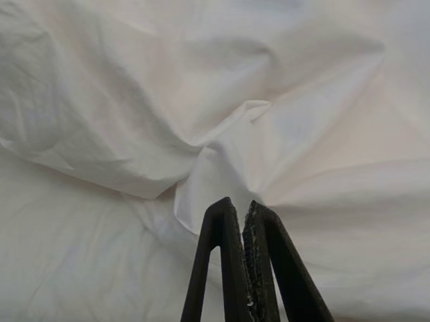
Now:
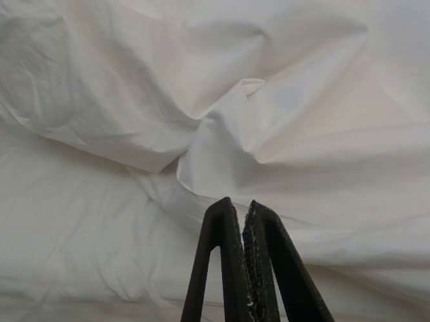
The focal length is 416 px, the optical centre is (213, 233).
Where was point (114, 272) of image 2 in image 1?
[106, 309]
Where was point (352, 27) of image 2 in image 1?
[368, 45]
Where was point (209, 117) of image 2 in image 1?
[210, 147]
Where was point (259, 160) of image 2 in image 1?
[266, 199]
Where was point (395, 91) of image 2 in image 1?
[414, 114]
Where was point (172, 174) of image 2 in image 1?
[169, 203]
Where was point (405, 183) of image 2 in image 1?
[429, 222]
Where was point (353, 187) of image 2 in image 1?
[370, 225]
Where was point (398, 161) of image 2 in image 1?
[422, 199]
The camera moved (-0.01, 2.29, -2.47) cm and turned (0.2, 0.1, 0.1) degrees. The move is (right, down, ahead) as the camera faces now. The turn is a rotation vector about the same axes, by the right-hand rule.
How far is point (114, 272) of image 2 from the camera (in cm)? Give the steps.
Same point in image 1: (106, 309)
Lens distortion: small
Without the rotation = (106, 309) rotated by (-0.2, -0.1, -0.1) degrees = (105, 311)
Shift in y = 311 - 272 = 39 px
Pixels from centre = 311 - 233 = 78 px
Depth = (focal length × move down - pixels from centre × move ahead) / shift = (416 × 2.29 - 78 × (-2.47)) / 39 = (952.64 - (-192.66)) / 39 = 1145.3 / 39 = 29.4 cm
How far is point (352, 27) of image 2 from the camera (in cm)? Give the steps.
Same point in image 1: (368, 45)
Lens distortion: small
Without the rotation = (368, 45) rotated by (-0.2, -0.1, -0.1) degrees = (367, 47)
Shift in y = 47 - 27 = 20 px
Pixels from centre = 47 - 233 = -186 px
Depth = (focal length × move down - pixels from centre × move ahead) / shift = (416 × 2.29 - (-186) × (-2.47)) / 20 = (952.64 - 459.42) / 20 = 493.22 / 20 = 24.7 cm
